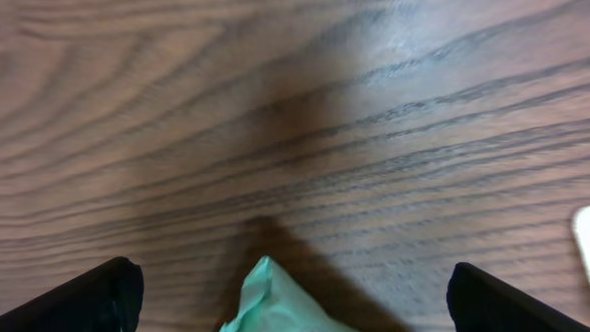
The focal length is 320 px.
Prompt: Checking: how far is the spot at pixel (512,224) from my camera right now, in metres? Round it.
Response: Roughly 0.12 m from the viewpoint.

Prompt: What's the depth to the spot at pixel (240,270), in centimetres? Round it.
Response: Looks like 14 cm.

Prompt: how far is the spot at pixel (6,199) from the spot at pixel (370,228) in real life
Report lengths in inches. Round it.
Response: About 6 in apart.

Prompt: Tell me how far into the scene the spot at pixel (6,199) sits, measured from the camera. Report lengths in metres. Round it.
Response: It's about 0.14 m away.

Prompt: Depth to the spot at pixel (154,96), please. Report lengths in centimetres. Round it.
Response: Roughly 12 cm.

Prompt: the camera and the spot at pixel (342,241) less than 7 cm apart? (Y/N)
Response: N

